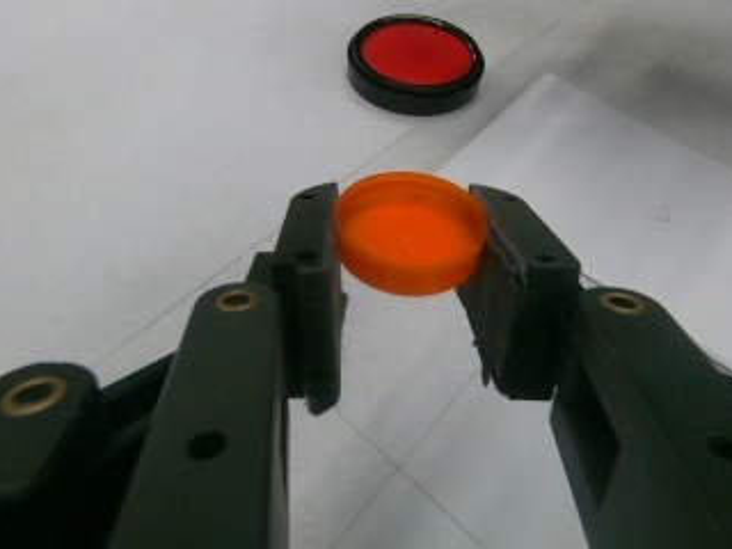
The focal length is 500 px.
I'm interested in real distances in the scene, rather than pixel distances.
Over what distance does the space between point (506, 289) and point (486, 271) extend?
11 millimetres

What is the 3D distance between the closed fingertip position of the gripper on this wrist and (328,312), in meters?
0.029

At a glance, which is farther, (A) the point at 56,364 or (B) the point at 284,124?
(B) the point at 284,124

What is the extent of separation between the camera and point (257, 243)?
19.1cm

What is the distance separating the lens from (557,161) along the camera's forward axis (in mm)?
229

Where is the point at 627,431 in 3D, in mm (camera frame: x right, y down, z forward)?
(33, 20, 62)

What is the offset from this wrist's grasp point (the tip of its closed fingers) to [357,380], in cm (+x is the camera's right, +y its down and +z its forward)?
(-0.8, 3.9, 5.5)

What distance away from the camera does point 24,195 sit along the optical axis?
0.646 feet

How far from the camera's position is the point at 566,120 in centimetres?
24.6

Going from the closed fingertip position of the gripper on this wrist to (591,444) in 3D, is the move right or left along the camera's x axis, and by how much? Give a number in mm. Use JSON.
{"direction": "right", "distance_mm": 30}

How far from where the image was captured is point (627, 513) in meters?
0.061

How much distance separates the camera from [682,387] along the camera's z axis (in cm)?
6.2

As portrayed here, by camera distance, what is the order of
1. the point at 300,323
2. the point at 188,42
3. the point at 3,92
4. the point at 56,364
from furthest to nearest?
the point at 188,42 > the point at 3,92 > the point at 300,323 > the point at 56,364

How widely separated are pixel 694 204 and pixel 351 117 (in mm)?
160

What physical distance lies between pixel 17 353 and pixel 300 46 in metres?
0.199

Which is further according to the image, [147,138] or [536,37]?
[536,37]

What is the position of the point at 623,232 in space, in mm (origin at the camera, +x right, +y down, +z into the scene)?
(108, -18, 206)

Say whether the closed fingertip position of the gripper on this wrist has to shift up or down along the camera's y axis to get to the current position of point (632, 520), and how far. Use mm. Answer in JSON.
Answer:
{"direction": "down", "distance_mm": 35}

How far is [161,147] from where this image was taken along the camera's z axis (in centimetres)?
21.7

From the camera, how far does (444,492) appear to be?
5.69 inches

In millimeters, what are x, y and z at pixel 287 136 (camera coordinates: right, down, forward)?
(-36, -63, 226)

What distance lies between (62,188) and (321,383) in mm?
169

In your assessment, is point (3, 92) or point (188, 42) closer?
point (3, 92)

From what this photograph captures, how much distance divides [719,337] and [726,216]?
0.068 meters

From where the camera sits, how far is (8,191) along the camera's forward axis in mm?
197

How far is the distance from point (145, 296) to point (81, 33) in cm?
17.7

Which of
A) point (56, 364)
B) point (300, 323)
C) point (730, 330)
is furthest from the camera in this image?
point (730, 330)
